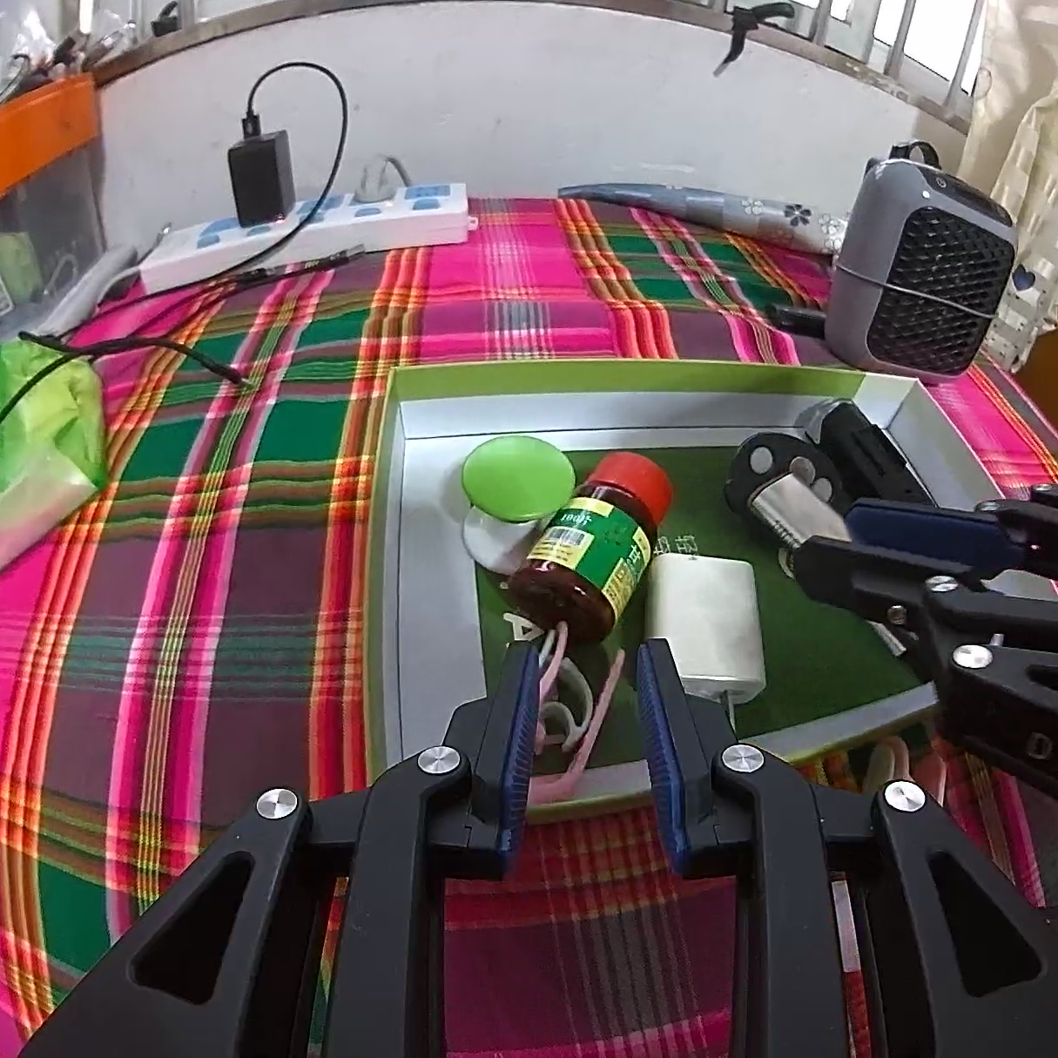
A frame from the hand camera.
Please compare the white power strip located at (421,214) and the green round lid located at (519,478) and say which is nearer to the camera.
the green round lid
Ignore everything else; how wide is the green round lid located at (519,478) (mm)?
approx. 33 mm
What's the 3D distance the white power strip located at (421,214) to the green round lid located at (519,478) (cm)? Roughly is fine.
approx. 26 cm
